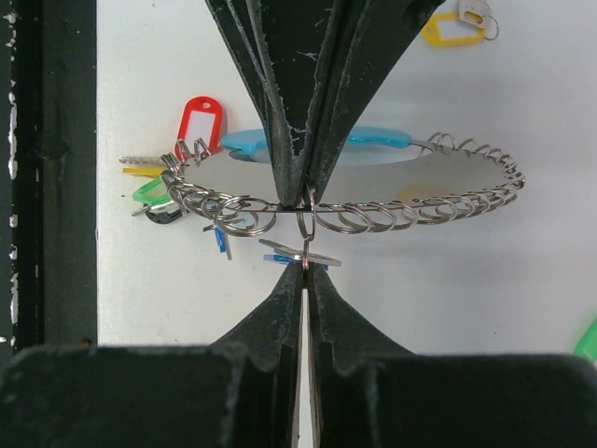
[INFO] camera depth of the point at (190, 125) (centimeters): 24.3
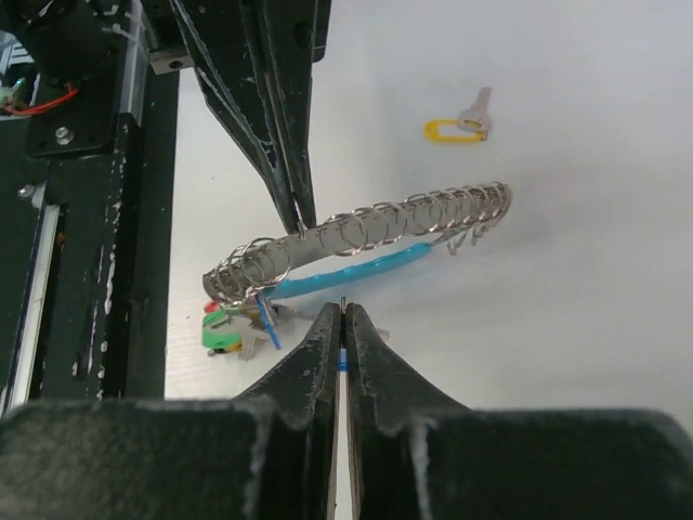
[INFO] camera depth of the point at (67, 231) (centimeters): 35.2
